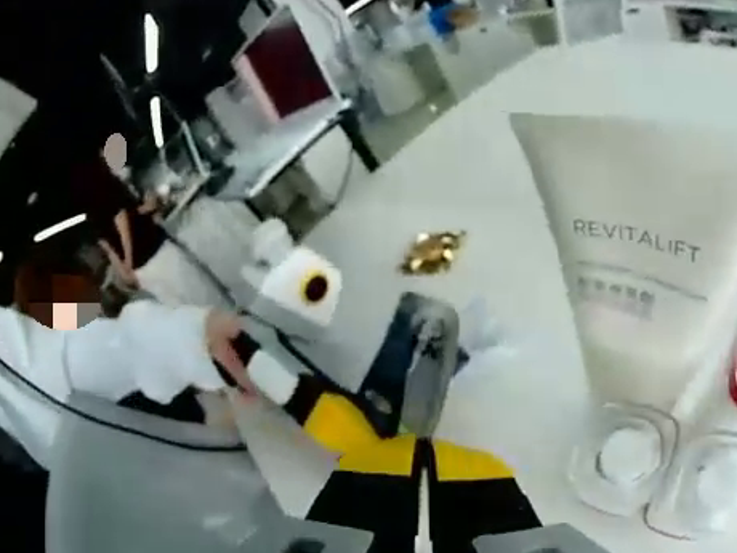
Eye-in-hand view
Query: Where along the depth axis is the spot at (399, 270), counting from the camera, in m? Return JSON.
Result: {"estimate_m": 0.37}
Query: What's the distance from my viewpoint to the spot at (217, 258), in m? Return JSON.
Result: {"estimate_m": 1.82}
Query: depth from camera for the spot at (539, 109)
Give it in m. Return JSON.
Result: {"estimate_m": 0.48}
